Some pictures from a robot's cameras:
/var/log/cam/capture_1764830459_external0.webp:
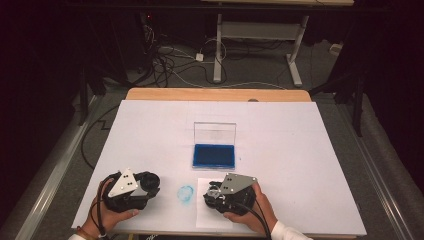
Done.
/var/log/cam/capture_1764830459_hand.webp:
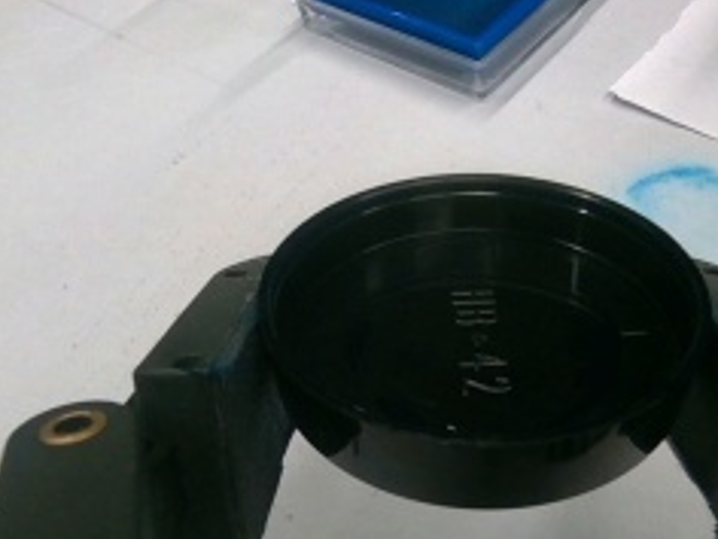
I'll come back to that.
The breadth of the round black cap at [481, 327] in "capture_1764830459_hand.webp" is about 59 millimeters.
